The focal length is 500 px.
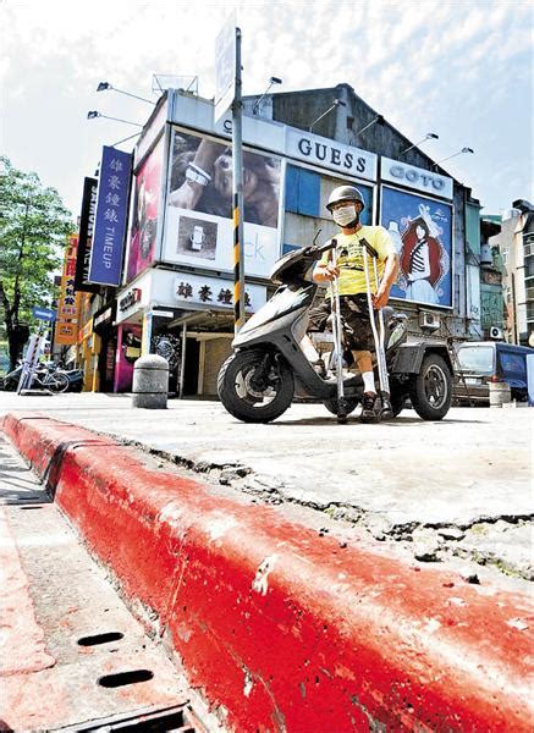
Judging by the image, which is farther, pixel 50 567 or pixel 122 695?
pixel 50 567

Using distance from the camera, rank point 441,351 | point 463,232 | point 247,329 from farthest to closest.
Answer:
1. point 463,232
2. point 441,351
3. point 247,329

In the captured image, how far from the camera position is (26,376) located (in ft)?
40.5

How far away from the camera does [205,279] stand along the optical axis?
15047 millimetres

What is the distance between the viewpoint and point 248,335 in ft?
13.1

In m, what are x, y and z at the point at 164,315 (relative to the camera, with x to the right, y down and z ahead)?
(-2.99, -1.48, 14.49)

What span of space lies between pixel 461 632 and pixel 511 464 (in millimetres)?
1349

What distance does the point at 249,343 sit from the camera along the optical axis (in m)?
3.92

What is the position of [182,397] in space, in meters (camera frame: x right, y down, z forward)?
(-2.42, 0.89, 14.27)

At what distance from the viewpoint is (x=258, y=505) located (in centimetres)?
119

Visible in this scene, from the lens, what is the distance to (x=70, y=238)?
26000mm

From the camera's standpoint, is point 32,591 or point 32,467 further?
point 32,467

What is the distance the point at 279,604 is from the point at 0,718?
0.45 metres

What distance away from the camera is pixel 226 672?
769 mm

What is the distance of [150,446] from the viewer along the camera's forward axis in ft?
7.31

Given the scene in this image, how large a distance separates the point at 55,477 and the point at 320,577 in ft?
6.00

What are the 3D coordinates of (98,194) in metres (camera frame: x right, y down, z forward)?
(-5.68, -5.79, 16.78)

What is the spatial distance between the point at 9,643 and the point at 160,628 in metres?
0.28

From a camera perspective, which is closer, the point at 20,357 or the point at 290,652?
the point at 290,652

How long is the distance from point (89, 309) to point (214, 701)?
85.3 ft

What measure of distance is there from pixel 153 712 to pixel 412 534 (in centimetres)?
53

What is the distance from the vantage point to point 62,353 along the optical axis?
4184 cm

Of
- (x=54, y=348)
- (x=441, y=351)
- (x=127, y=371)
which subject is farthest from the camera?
(x=54, y=348)
